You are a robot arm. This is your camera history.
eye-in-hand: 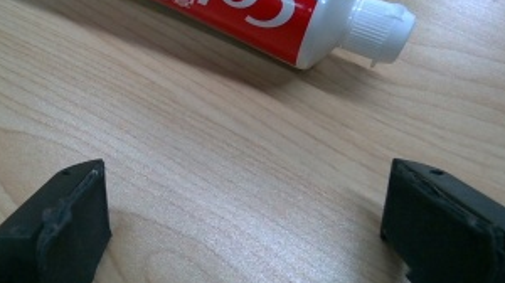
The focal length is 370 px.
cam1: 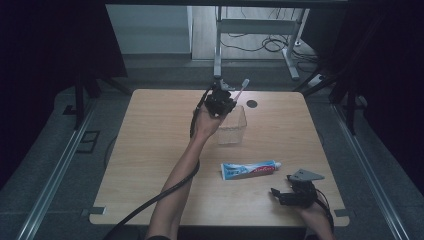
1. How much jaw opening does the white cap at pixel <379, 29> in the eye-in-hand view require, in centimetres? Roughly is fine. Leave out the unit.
2
